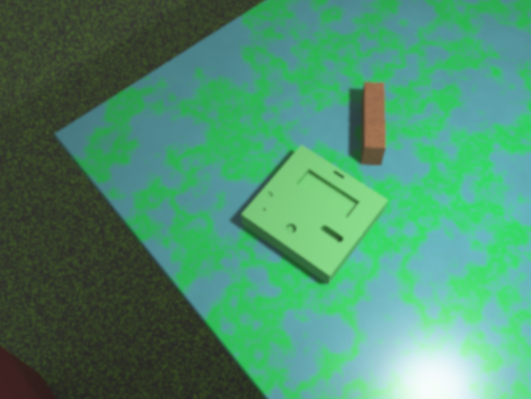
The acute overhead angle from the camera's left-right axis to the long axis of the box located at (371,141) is 86°.
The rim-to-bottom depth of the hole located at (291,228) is 0.8 centimetres.
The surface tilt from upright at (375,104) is 90°.
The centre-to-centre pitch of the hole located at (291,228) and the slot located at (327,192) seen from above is 7.5 centimetres.
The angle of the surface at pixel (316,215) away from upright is 90°.
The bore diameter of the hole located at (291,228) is 1.5 centimetres.
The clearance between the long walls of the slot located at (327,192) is 3.0 centimetres.
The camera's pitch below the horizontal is 63°.
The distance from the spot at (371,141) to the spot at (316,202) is 11.9 centimetres.
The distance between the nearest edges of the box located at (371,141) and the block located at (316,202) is 4.0 centimetres.
